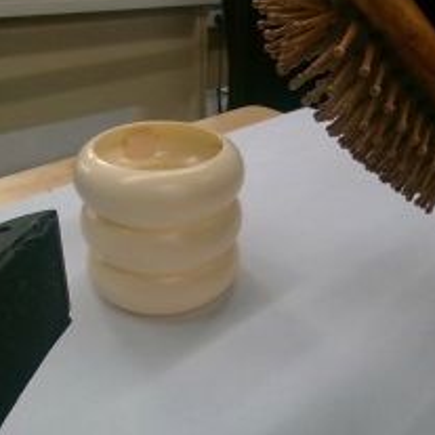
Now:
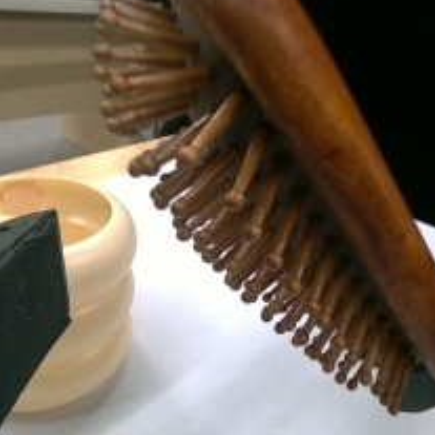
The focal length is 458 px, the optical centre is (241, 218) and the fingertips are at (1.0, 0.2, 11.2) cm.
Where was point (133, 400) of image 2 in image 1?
[245, 309]
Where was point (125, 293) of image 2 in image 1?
[234, 218]
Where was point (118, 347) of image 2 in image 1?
[231, 265]
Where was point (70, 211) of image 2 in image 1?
[180, 152]
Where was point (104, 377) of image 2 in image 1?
[219, 290]
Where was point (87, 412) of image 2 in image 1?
[208, 318]
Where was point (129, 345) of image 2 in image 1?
[238, 267]
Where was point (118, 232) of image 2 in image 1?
[228, 161]
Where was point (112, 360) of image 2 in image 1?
[226, 275]
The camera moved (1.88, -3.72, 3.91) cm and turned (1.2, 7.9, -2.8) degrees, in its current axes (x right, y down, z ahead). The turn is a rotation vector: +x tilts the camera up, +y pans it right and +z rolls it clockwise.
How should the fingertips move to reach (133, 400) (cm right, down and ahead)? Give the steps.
Match in image 1: (245, 309)
Lens distortion: small
With the camera's turn undone = (245, 309) rotated by (-1.2, -7.9, 2.8) degrees = (177, 318)
Disparity in y = 318 - 400 = -82 px
Pixels from centre = 318 - 218 = 100 px
Depth = (focal length × move down - pixels from centre × move ahead) / disparity = (458 × (-3.72) - 100 × 3.91) / (-82) = (-1703.76 - 391) / (-82) = -2094.76 / (-82) = 25.5 cm
Right of the camera = (x - centre x) × depth / focal length = (133 - 241) × 25.5 / 458 = -6.0 cm
Down from the camera = (y - centre y) × depth / focal length = (400 - 218) × 25.5 / 458 = 10.1 cm
From the fingertips = (right, down, depth) - fingertips = (-6.0, 10.1, 25.5) - (1.0, 0.2, 11.2) = (-7.0, 9.9, 14.3) cm
Between the fingers? no
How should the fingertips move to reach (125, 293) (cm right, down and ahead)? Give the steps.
Match in image 1: (234, 218)
Lens distortion: small
With the camera's turn undone = (234, 218) rotated by (-1.2, -7.9, 2.8) degrees = (170, 226)
Disparity in y = 226 - 293 = -67 px
Pixels from centre = 226 - 218 = 8 px
Depth = (focal length × move down - pixels from centre × move ahead) / disparity = (458 × (-3.72) - 8 × 3.91) / (-67) = (-1703.76 - 31.28) / (-67) = -1735.04 / (-67) = 25.9 cm
Right of the camera = (x - centre x) × depth / focal length = (125 - 241) × 25.9 / 458 = -6.6 cm
Down from the camera = (y - centre y) × depth / focal length = (293 - 218) × 25.9 / 458 = 4.2 cm
From the fingertips = (right, down, depth) - fingertips = (-6.6, 4.2, 25.9) - (1.0, 0.2, 11.2) = (-7.6, 4.0, 14.7) cm
Between the fingers? no
